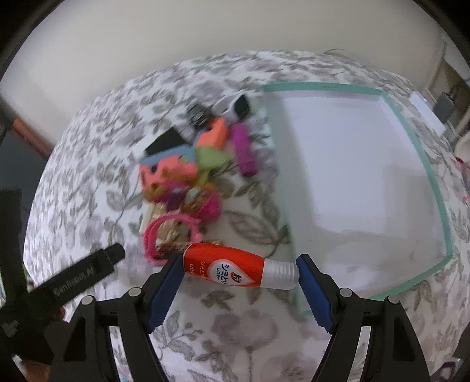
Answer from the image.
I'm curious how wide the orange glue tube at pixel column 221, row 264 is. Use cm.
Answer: 2.2 cm
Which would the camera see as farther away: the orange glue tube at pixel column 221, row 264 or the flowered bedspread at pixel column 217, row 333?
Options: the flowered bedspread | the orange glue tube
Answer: the flowered bedspread
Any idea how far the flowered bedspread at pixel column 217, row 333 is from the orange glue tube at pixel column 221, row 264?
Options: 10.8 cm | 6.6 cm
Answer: 10.8 cm
